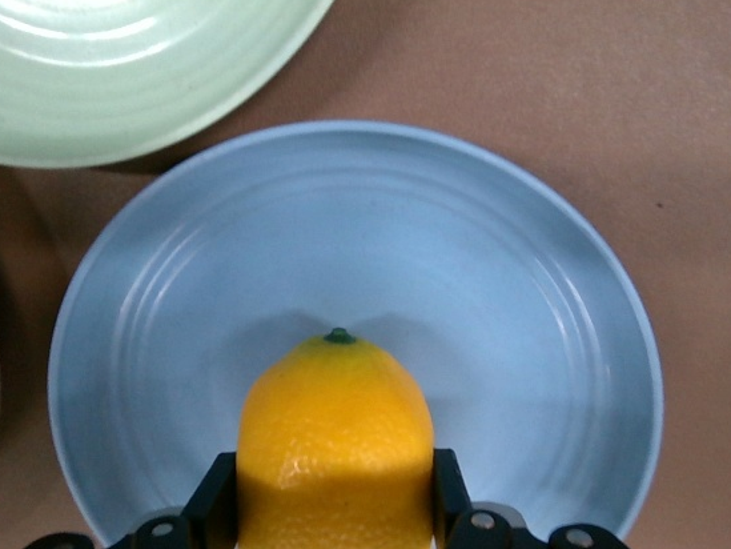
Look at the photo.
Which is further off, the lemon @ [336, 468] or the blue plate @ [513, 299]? The blue plate
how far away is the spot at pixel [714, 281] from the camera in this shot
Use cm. 17.1 centimeters
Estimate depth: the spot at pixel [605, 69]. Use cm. 15.6 centimeters
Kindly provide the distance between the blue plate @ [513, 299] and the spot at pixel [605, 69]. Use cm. 7.5 centimeters
